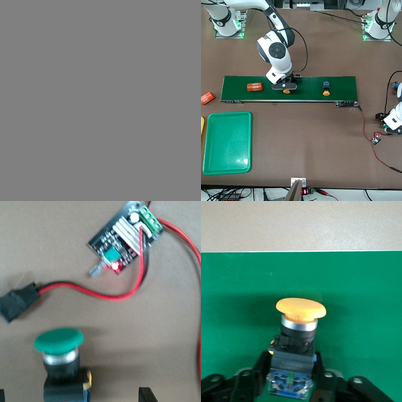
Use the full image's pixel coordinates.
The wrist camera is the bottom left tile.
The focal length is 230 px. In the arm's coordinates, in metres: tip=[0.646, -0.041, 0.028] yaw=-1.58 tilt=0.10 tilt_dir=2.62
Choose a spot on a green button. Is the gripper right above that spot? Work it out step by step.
Green button: at (62, 364)
Spot straight below the gripper: (75, 383)
Error right in the picture ≈ -0.009 m
Error up in the picture ≈ 0.017 m
Picture right, in the arm's axes = (cos(yaw), sin(yaw)) = (cos(-1.58), sin(-1.58)) = (-0.009, -1.000)
Picture up, in the arm's axes = (-sin(yaw), cos(yaw)) = (1.000, -0.009)
Move = error right * picture right + error up * picture up = -0.009 * (-0.009, -1.000) + 0.017 * (1.000, -0.009) = (0.017, 0.009) m
Goal = tip + move = (0.646, -0.041) + (0.017, 0.009) = (0.663, -0.032) m
Length of the move = sqrt(0.017^2 + 0.009^2) = 0.019 m
Lined up (within 0.02 m)? 0.019 < 0.02, so yes
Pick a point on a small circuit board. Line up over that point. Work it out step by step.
Small circuit board: at (126, 240)
Spot straight below the gripper: (75, 383)
Error right in the picture ≈ 0.040 m
Error up in the picture ≈ 0.109 m
Picture right, in the arm's axes = (cos(yaw), sin(yaw)) = (cos(-1.58), sin(-1.58)) = (-0.009, -1.000)
Picture up, in the arm's axes = (-sin(yaw), cos(yaw)) = (1.000, -0.009)
Move = error right * picture right + error up * picture up = 0.040 * (-0.009, -1.000) + 0.109 * (1.000, -0.009) = (0.109, -0.041) m
Goal = tip + move = (0.646, -0.041) + (0.109, -0.041) = (0.755, -0.082) m
Length of the move = sqrt(0.109^2 + (-0.041)^2) = 0.116 m
Lined up before the move (within 0.02 m)? 0.116 >= 0.02, so no
